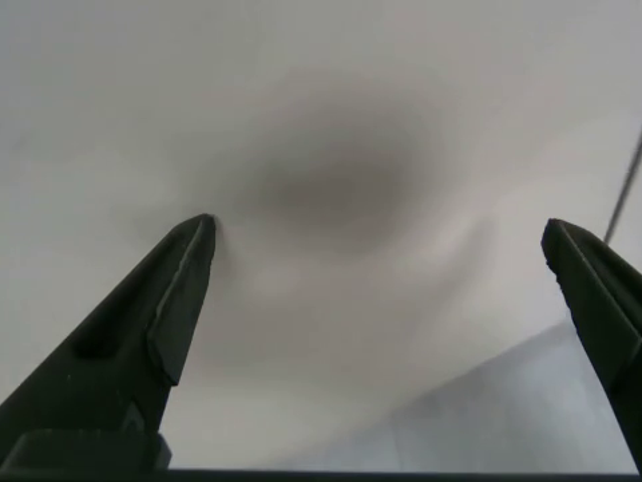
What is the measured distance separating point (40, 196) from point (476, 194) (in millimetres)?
169

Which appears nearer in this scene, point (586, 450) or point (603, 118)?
point (603, 118)

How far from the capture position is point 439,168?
174 mm

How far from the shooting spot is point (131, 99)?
5.21 inches

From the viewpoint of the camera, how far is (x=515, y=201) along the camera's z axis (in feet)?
0.67

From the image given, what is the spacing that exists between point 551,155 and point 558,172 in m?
0.01

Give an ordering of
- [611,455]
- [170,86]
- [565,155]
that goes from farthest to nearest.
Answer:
1. [611,455]
2. [565,155]
3. [170,86]

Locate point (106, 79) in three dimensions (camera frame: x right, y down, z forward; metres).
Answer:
(-0.060, -0.045, 0.126)

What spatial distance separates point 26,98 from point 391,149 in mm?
113

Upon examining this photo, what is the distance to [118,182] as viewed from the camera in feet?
0.52

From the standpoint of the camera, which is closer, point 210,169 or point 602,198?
point 210,169

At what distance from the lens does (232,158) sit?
15.3 cm

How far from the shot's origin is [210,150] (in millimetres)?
150

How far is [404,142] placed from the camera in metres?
0.16

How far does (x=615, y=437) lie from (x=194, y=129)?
0.64 metres

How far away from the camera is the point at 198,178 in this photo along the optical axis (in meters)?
0.16

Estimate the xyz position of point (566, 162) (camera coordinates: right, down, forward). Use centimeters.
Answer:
(10.8, -3.5, 18.5)

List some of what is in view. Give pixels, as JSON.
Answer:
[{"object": "white panel", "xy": [325, 109]}]
